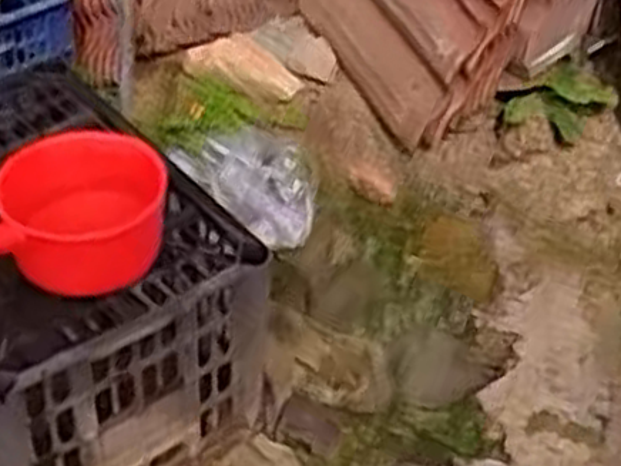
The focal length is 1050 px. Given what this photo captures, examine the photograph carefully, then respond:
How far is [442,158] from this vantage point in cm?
179.8

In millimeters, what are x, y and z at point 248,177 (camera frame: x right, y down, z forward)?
(-97, -87, 1644)

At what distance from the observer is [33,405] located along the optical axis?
1.057 m

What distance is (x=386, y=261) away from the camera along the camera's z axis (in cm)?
163.7

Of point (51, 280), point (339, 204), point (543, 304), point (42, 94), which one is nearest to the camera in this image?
point (51, 280)

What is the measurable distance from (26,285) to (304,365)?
1.560 feet

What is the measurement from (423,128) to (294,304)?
0.393m

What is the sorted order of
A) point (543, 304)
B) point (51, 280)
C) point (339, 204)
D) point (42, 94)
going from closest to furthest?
point (51, 280), point (42, 94), point (543, 304), point (339, 204)

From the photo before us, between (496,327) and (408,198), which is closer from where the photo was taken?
(496,327)

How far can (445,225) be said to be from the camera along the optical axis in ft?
5.540

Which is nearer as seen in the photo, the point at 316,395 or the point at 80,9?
the point at 316,395

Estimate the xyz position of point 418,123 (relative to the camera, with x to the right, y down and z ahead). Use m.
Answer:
(0.178, -0.182, 1.744)

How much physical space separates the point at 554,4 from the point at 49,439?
1.131 meters

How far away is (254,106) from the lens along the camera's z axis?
1.821m

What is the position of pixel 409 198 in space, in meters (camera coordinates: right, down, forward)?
(0.162, -0.057, 1.733)

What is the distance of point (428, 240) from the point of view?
1661 mm

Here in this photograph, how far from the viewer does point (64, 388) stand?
1.108 metres

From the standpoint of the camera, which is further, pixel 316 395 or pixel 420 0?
pixel 420 0

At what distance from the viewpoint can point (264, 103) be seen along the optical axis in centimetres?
181.8

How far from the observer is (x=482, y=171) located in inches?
70.80

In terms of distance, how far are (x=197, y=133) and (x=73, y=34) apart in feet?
0.844

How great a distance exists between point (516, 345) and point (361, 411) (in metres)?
0.234

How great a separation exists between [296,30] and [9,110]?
68.5 cm
